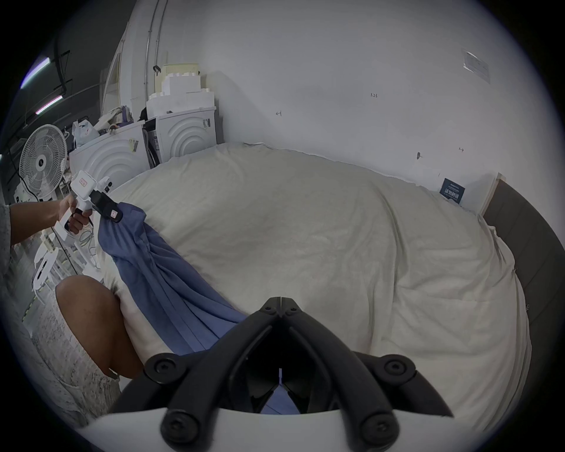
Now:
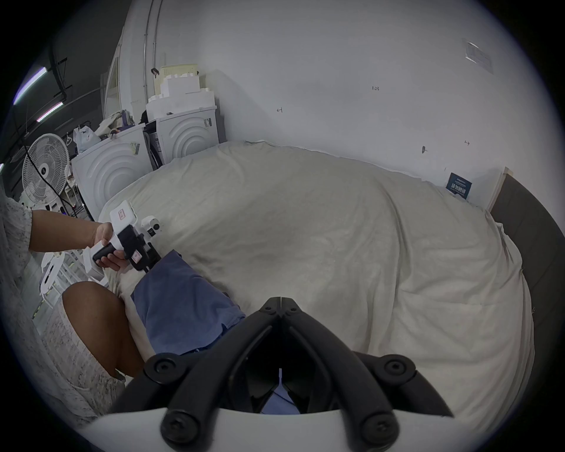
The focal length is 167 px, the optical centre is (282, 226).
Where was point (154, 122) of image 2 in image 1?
[153, 119]
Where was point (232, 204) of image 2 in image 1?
[233, 203]
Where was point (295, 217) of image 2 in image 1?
[296, 216]
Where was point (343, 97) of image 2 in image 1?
[342, 103]
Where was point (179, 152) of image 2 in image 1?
[177, 151]
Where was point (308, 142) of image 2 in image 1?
[305, 146]
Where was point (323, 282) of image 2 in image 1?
[325, 278]
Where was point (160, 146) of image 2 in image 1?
[159, 144]
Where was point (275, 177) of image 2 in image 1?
[274, 179]
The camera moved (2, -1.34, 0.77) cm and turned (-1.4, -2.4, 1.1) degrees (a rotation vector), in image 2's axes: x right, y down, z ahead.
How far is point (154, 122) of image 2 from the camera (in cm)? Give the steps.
Same point in image 1: (153, 119)
Lens distortion: too large to triangulate
Estimated depth ≈ 79.8 cm
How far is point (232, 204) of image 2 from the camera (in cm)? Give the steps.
Same point in image 1: (233, 203)
Lens distortion: small
Without the rotation = (233, 203) rotated by (1.4, 2.4, -1.1) degrees = (240, 200)
Disparity in x = 240 − 232 = 8 px, too small to triangulate
Estimated depth ≈ 48.5 cm
